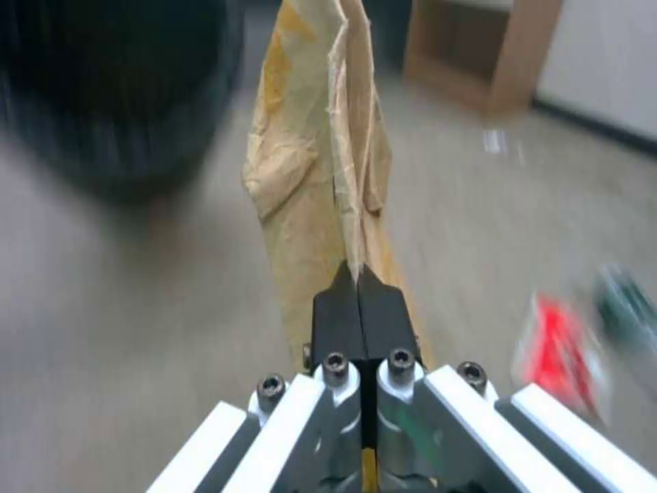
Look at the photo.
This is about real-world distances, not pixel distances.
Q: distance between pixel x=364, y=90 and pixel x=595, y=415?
approx. 45.8 centimetres
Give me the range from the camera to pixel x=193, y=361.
approx. 38.8 centimetres
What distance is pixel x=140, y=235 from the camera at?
approx. 52.5 centimetres
